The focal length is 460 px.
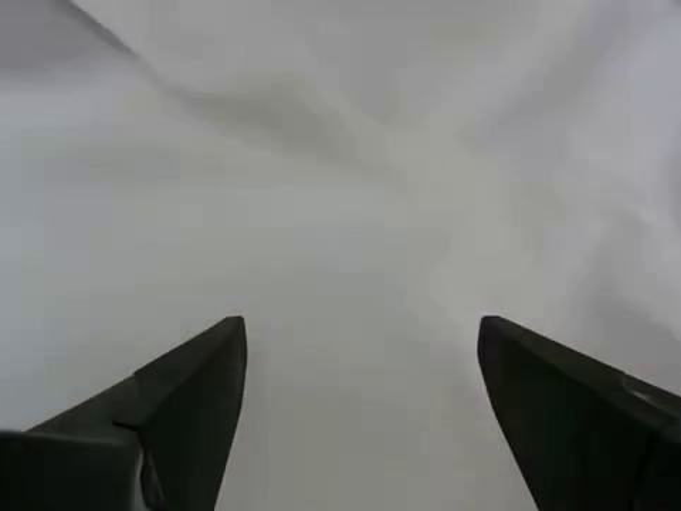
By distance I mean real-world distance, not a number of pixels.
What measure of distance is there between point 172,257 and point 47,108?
0.208 ft

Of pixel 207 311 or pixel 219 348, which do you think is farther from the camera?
pixel 207 311

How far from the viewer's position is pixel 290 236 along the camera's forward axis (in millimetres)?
158

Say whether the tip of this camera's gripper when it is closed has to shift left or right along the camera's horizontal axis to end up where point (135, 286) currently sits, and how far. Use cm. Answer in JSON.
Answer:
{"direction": "left", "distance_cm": 6.9}

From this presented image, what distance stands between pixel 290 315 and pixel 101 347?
5.8 cm

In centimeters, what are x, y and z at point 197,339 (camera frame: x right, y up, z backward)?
(-2.9, -1.7, -9.1)

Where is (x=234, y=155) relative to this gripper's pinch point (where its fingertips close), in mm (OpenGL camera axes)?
(-42, 55, -50)

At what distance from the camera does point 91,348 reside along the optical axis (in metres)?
0.132

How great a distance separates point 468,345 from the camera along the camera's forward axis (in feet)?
0.562

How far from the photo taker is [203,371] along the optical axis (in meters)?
0.077

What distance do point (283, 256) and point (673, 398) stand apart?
0.113 metres

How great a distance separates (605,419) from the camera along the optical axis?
0.066m

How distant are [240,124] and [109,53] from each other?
0.050 metres

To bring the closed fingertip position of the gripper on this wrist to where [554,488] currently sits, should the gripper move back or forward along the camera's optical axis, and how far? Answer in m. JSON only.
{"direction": "back", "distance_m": 0.030}

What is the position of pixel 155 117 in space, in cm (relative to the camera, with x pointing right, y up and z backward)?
(-6.4, 4.7, -15.4)

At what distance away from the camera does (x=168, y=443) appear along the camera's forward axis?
0.210 ft

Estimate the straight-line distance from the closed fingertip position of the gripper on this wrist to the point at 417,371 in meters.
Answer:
0.061

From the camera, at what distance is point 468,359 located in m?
0.170

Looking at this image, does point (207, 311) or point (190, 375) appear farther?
point (207, 311)

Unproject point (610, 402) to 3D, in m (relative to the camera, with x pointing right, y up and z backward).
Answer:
(0.038, -0.021, -0.066)

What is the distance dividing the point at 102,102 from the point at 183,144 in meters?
0.030

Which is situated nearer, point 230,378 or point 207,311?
point 230,378

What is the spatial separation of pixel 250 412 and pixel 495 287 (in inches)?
4.07

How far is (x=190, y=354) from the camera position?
3.26 inches

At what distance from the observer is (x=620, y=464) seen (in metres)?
0.064
